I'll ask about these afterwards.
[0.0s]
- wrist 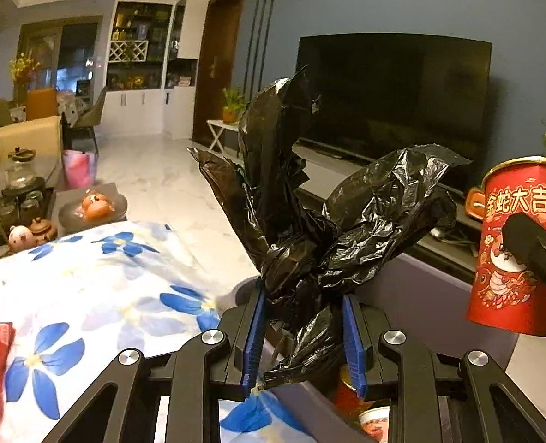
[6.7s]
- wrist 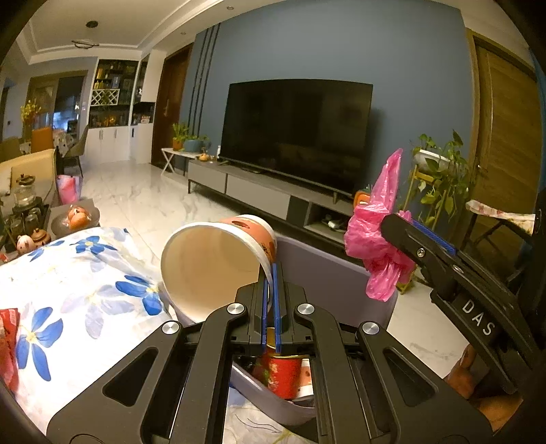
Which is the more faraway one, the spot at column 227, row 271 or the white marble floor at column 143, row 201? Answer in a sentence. The white marble floor at column 143, row 201 sits farther back.
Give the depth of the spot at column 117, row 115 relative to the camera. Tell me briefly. Maybe 309 cm.
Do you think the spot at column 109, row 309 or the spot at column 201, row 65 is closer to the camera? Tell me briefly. the spot at column 109, row 309
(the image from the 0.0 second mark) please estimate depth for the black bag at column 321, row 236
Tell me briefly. I'd estimate 11 cm.
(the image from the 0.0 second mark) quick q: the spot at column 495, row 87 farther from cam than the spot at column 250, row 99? nope
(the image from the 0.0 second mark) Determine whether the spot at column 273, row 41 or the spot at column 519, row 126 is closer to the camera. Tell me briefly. Going with the spot at column 519, row 126.
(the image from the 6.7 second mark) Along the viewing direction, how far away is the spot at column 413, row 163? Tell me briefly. Roughly 102 cm from the viewpoint.
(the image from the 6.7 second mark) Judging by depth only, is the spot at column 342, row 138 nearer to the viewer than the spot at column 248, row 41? yep
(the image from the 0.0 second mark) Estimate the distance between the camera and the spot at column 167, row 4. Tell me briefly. Maybe 338 cm.
